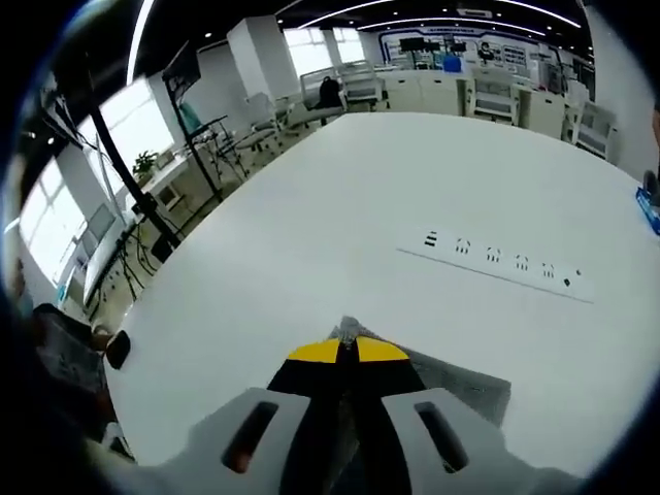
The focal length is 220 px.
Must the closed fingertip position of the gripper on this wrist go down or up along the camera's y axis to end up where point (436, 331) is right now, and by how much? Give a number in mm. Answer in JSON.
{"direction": "down", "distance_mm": 32}

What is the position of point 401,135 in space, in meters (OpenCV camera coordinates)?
(0.158, -0.278, 0.516)

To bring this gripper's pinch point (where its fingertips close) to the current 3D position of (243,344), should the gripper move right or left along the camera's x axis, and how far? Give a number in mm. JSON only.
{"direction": "left", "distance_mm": 127}

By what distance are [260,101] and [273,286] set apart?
3148 mm

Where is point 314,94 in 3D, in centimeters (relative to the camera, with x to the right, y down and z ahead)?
(-33.4, -176.7, 219.6)

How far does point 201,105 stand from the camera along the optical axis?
295.3 centimetres

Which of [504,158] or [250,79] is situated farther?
[250,79]

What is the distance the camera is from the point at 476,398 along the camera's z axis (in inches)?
4.85

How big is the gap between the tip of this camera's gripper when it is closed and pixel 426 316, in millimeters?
103

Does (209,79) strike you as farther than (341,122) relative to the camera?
Yes

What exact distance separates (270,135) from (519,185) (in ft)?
8.983

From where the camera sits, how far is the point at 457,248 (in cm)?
24.3

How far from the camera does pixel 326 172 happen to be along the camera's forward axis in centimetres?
45.1

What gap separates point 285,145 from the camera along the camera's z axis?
2.892 m

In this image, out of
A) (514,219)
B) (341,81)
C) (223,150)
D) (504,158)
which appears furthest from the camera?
(223,150)

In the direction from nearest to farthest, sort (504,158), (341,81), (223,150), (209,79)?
(504,158), (341,81), (223,150), (209,79)

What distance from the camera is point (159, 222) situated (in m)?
0.517

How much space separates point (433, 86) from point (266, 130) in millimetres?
2087

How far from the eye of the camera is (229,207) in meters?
0.462

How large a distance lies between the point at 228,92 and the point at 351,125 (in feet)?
14.353

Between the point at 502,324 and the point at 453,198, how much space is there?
207 mm

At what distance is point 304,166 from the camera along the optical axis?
0.502 meters

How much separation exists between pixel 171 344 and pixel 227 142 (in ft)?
9.776

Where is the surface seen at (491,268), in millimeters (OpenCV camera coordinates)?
(174, 32, 210)

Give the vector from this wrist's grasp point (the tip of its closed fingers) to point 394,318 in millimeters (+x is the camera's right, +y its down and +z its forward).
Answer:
(42, 23, 79)

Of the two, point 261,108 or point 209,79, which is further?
point 209,79

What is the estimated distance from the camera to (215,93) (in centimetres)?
305.0
